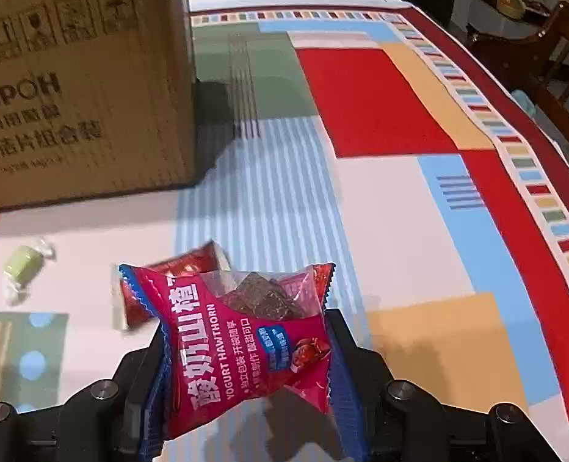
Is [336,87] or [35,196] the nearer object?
[35,196]

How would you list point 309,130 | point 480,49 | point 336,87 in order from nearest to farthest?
1. point 309,130
2. point 336,87
3. point 480,49

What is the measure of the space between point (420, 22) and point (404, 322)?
45.3cm

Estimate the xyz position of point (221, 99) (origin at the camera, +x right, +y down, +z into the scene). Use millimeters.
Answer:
(-52, -112, 306)

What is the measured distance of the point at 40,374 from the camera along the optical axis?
15.8 cm

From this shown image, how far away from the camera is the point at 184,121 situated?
0.200 meters

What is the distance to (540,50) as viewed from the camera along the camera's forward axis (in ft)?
1.817

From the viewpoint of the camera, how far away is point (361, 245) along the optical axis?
216 millimetres

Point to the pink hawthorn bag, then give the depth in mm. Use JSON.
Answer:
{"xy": [240, 346], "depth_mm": 95}

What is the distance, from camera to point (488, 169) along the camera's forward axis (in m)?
0.259

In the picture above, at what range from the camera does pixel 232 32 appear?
15.90 inches

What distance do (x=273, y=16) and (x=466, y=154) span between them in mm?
323

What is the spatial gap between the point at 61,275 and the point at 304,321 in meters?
0.165

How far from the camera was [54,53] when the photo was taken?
5.74 inches

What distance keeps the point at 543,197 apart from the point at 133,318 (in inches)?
11.64

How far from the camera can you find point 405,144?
273 millimetres

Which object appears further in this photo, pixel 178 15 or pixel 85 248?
pixel 85 248

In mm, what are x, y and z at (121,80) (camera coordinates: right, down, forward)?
(-82, -77, 168)
